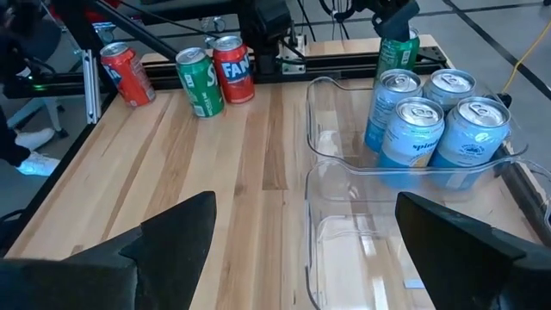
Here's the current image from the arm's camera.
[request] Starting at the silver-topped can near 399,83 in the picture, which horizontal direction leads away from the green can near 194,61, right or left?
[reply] right
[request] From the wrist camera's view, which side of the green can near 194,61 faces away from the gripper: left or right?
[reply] left
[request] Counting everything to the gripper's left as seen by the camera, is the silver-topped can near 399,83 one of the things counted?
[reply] no
